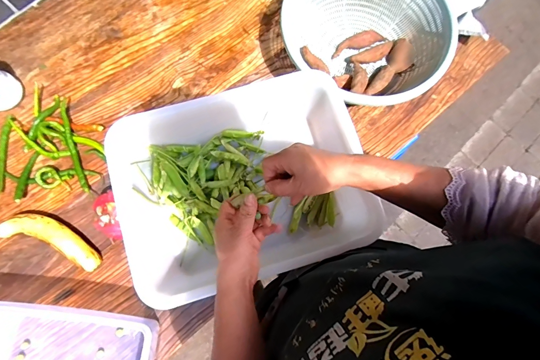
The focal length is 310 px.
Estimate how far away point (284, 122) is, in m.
0.50
